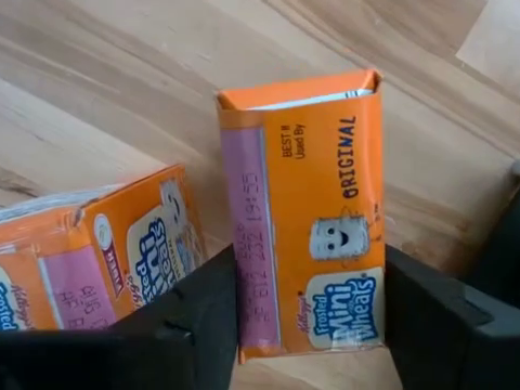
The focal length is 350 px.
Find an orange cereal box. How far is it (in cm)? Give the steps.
Location: (310, 217)
Edges: (297, 81), (322, 351)
Span in the image = sqrt((322 - 297)^2 + (351 - 81)^2) = 271 px
Physical span ≈ 6.8 cm
Distance = focal length * physical span / span in the image = 350 * 6.8 / 271 = 8.8 cm
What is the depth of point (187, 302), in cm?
6.8
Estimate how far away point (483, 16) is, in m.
0.197
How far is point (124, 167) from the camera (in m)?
0.201
